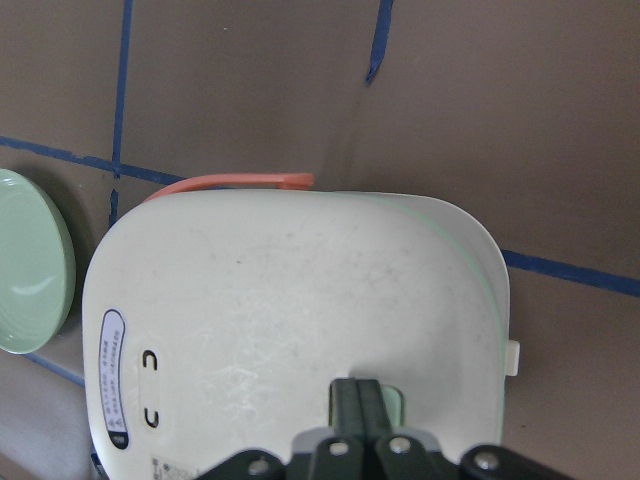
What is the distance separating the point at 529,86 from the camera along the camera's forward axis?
28.7cm

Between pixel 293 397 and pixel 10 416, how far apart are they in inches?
22.58

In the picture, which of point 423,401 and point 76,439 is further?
point 76,439

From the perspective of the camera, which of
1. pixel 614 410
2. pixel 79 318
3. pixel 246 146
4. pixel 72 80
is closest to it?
pixel 614 410

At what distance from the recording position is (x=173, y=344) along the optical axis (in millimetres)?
188

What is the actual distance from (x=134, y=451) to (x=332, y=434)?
0.12 m

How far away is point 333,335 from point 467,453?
64 millimetres

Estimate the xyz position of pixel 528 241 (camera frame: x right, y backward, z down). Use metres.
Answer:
(0.130, -0.297, 0.003)

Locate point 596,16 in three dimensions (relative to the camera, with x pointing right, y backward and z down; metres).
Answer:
(0.158, -0.268, -0.129)

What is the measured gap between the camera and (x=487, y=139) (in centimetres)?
30.0

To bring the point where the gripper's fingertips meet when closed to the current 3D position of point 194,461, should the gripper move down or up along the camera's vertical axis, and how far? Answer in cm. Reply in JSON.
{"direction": "down", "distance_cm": 3.2}

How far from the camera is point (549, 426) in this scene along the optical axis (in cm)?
30.5

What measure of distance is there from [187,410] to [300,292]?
7.2 centimetres

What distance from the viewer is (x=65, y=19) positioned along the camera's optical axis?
447mm

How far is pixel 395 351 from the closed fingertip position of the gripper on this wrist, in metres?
0.02

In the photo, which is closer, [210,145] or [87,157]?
[210,145]

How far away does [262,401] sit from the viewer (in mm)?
174

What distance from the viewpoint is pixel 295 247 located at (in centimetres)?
16.7

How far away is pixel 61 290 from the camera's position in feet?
1.50

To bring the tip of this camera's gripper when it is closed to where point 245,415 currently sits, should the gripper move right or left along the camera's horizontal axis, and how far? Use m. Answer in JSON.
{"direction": "left", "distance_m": 0.042}

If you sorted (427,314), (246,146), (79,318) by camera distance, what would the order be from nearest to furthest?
(427,314), (246,146), (79,318)

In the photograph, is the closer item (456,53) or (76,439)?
(456,53)

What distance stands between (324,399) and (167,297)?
0.07m

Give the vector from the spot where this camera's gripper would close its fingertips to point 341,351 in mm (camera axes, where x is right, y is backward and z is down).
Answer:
(-5, -3, -20)

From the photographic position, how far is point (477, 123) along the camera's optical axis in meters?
0.30

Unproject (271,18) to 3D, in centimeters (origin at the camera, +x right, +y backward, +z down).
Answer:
(-4.2, -35.4, -16.8)

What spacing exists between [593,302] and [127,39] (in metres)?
0.43
